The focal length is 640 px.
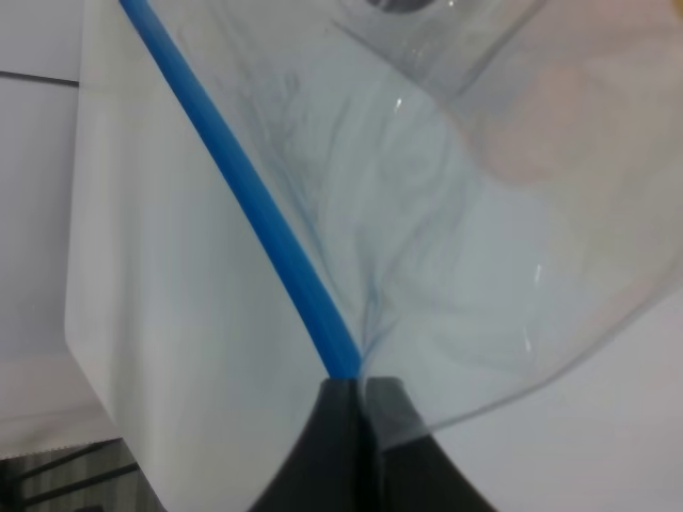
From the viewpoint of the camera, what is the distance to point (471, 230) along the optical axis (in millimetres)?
313

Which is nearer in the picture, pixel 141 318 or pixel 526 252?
pixel 526 252

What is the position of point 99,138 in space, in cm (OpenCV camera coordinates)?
(-27.7, -14.1, 75.0)

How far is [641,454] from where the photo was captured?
0.243m

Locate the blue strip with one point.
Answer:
[247, 191]

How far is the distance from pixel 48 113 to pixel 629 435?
2.552 ft

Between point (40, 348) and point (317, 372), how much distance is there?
703 mm

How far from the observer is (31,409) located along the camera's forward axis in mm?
1361

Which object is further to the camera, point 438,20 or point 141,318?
point 141,318

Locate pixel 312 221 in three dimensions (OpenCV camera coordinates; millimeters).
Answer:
(-17, -25, 410)

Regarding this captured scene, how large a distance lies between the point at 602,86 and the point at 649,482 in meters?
0.152

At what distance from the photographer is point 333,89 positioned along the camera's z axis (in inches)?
15.70

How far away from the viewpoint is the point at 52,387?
1.339 metres

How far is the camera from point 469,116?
1.025 ft

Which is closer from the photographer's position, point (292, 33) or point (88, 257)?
point (292, 33)

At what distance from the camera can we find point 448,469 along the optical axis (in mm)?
86

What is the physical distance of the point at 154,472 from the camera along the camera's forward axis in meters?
0.641

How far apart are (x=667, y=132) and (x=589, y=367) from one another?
95mm
